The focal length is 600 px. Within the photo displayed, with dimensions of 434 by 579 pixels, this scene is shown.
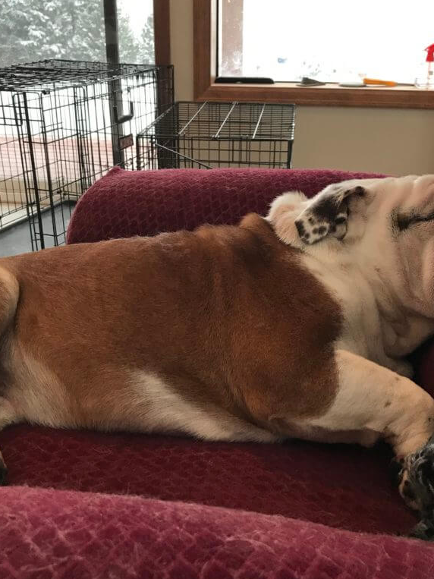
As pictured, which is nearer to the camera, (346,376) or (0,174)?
(346,376)

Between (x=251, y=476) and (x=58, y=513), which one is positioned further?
(x=251, y=476)

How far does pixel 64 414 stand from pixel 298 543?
77 centimetres

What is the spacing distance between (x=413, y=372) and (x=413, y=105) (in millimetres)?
2157

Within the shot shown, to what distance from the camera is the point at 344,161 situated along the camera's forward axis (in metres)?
3.21

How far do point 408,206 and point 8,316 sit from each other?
0.86m

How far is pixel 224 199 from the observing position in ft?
5.28

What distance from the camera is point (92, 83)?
2.62 metres

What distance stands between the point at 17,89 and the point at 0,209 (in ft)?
4.95

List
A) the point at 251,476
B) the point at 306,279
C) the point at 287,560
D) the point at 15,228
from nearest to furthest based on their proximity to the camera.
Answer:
the point at 287,560 → the point at 251,476 → the point at 306,279 → the point at 15,228

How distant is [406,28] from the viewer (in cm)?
315

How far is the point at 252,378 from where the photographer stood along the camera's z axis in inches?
45.2

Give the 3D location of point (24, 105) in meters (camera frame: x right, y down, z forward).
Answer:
(-0.73, -0.70, 2.27)

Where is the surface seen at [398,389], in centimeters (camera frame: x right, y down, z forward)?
(32, 17, 106)

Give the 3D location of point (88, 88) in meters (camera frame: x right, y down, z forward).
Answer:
(-0.65, -1.02, 3.03)

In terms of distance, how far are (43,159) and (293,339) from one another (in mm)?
2859

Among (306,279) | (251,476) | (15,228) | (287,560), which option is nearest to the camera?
(287,560)

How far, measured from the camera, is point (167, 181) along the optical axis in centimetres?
165

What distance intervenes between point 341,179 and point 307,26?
1.98 metres

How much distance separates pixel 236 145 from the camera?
9.95 feet

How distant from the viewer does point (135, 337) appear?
122cm

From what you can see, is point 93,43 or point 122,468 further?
point 93,43

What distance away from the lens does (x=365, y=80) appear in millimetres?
3136
